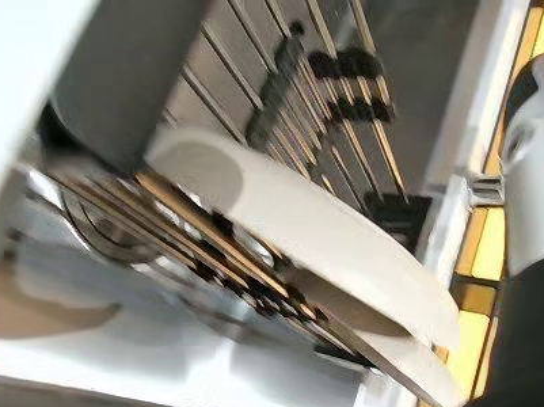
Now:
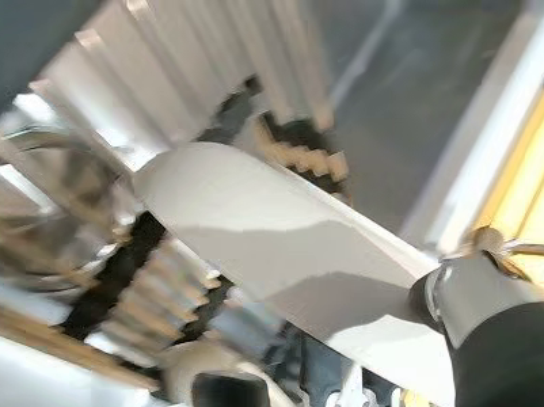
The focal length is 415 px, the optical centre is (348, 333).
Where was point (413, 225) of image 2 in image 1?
[440, 150]
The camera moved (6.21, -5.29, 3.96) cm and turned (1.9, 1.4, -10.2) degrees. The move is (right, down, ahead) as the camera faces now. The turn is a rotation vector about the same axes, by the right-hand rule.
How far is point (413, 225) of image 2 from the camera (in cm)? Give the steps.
Match in image 1: (440, 150)
Lens distortion: small
Corrected for the turn = (440, 150) rotated by (-1.9, -1.4, 10.2) degrees = (457, 185)
Shift in x = 457 - 413 = 44 px
Pixels from centre = 457 - 348 = 109 px
Depth = (focal length * move right - pixels from centre * move ahead) / shift = (415 * 6.21 - 109 * 3.96) / 44 = (2577.15 - 431.64) / 44 = 2145.51 / 44 = 48.8 cm
